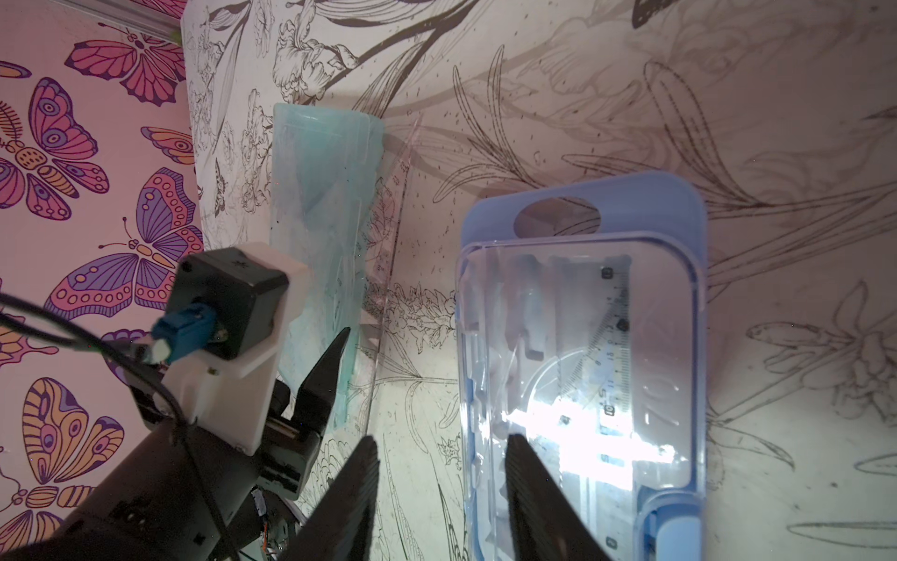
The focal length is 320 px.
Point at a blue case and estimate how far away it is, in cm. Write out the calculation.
Position in the image: (580, 312)
Endpoints: (459, 366), (705, 366)
Size in pixels = 705 - 459 = 246 px
Actual size ≈ 10.7 cm
Distance = focal length · actual size / size in pixels = 320 · 10.7 / 246 = 13.9 cm
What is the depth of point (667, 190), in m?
0.11
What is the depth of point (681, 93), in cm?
11.6
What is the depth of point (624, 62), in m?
0.13
